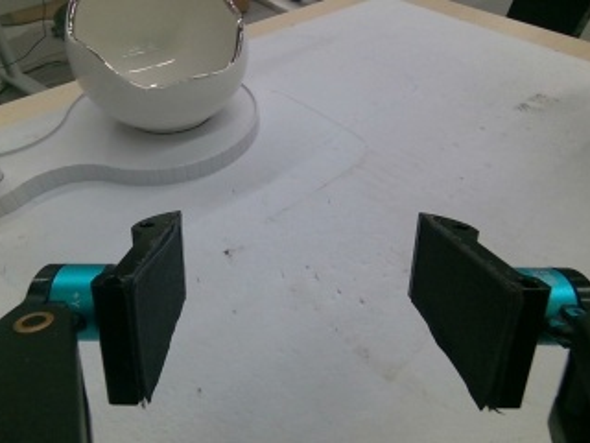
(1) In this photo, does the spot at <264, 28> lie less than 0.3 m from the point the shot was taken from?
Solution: no
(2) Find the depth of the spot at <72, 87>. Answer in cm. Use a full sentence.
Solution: The camera is separated from the spot at <72, 87> by 41.9 cm.
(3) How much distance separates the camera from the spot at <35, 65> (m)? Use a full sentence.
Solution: The spot at <35, 65> has a depth from the camera of 1.692 m.
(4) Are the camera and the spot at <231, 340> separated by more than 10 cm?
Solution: yes
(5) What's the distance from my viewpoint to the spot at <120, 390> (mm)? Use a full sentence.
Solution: The z-distance from the camera to the spot at <120, 390> is 71 mm.
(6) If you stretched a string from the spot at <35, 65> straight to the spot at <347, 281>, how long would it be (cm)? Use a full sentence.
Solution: In the real scene, the spot at <35, 65> and the spot at <347, 281> are separated by 201.4 cm, point to point.
